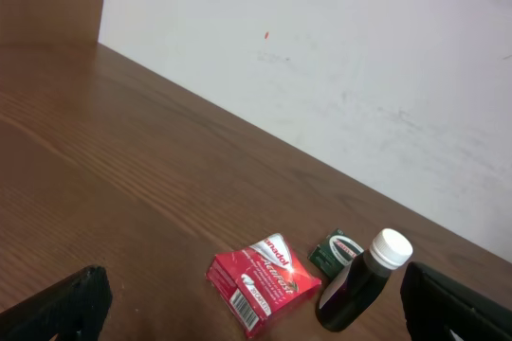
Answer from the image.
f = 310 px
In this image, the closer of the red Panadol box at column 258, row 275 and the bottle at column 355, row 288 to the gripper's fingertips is the red Panadol box.
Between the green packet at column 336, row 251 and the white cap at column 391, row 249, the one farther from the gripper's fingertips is the green packet.
